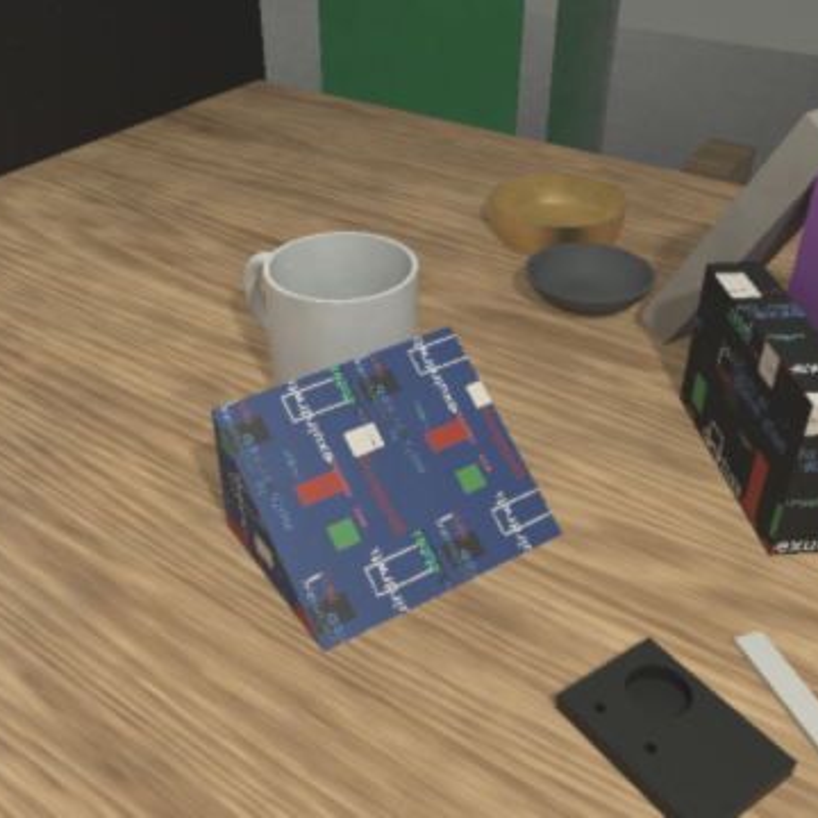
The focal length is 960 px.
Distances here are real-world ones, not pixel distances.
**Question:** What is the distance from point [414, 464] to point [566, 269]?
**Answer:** 282 millimetres

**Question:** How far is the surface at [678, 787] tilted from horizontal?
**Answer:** 0 deg

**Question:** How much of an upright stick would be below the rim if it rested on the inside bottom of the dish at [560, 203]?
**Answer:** 24 millimetres

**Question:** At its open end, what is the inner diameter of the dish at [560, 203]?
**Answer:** 100 millimetres

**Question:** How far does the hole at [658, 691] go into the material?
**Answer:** 8 millimetres

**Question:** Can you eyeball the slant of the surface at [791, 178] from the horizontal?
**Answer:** 89 deg

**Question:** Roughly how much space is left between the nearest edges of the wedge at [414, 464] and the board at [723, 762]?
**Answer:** 76 millimetres

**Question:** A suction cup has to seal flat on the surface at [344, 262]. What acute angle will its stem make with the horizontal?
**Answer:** 0 deg

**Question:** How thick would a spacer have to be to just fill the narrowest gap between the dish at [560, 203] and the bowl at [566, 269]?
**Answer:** 17 millimetres

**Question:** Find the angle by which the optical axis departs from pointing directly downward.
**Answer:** 55 deg

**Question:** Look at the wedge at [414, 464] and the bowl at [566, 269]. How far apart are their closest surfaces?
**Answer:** 142 millimetres

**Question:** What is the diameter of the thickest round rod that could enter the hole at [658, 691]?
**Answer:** 27 millimetres

